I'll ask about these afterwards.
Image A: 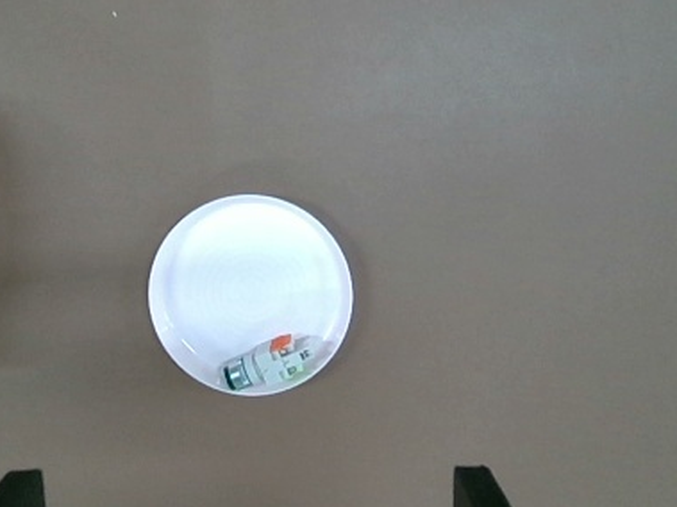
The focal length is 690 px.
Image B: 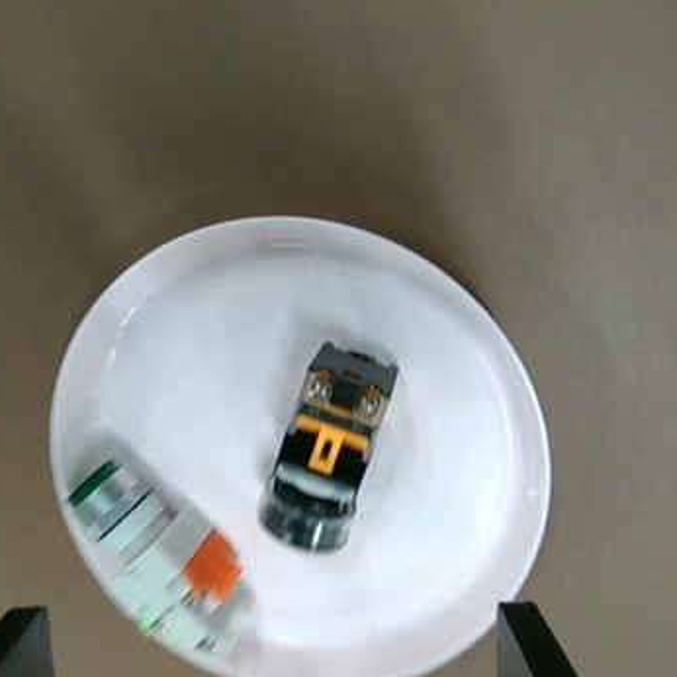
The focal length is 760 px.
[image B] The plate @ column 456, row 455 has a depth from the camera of 27.1 centimetres.
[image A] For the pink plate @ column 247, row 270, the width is 18.4 centimetres.
